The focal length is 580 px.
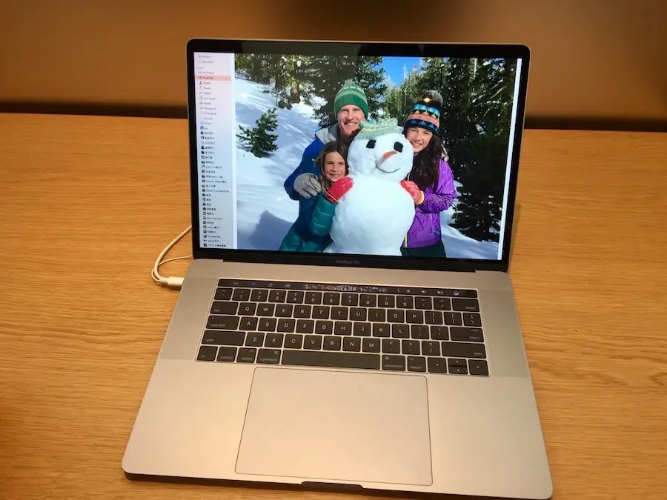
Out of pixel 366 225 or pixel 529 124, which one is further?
pixel 529 124

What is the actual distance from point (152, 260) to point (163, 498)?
32cm

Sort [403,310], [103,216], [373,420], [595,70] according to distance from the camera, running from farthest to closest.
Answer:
1. [595,70]
2. [103,216]
3. [403,310]
4. [373,420]

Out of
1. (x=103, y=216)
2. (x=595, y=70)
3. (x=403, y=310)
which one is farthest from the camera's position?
(x=595, y=70)

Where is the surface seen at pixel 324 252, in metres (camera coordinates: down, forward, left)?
(0.00, 0.68, 0.01)

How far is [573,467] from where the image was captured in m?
0.51

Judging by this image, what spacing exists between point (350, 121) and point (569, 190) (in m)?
0.39

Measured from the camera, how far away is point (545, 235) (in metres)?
0.77

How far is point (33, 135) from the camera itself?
96 centimetres

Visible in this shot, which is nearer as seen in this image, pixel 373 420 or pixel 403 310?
pixel 373 420

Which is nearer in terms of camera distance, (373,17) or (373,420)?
(373,420)

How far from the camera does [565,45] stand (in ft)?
3.00

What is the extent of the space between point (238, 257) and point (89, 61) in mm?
515

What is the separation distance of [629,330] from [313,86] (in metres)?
0.45

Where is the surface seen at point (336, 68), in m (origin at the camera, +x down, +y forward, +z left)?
(-0.20, 0.65, 0.00)

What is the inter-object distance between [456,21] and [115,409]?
72cm

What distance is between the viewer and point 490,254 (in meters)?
0.68

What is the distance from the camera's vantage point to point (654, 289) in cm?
69

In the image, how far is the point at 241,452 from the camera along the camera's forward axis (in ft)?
1.65

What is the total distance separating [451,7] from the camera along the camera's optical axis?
2.88 feet

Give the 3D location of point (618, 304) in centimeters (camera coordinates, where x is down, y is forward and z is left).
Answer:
(6, 67, -33)

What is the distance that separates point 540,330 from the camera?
64 centimetres

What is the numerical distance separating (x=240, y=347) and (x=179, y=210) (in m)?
0.29
